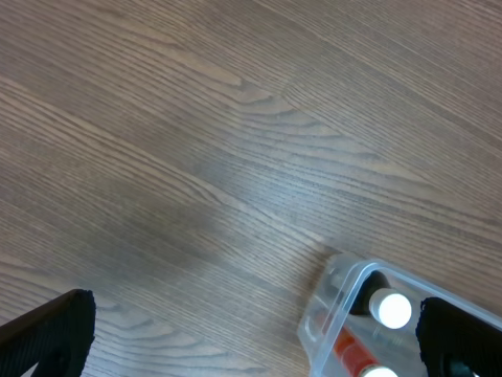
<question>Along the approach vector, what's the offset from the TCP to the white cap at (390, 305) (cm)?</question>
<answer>Approximately 14.3 centimetres</answer>
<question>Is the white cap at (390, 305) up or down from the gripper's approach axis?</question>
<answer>Down</answer>
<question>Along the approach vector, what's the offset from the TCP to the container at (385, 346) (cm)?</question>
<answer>Approximately 21.3 centimetres</answer>
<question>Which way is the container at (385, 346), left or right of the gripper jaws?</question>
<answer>Right</answer>
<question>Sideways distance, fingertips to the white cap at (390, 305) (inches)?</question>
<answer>4.5 inches right</answer>
